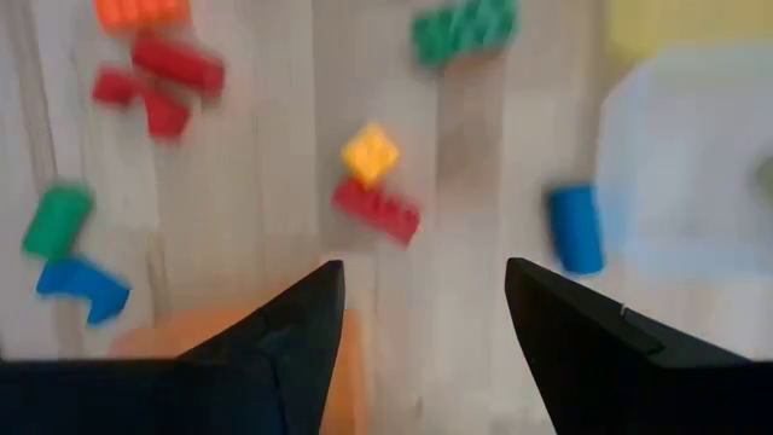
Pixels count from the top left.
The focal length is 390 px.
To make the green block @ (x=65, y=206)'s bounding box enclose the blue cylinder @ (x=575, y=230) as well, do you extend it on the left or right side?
Right.
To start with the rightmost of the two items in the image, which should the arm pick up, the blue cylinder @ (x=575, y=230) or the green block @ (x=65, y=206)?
The blue cylinder.
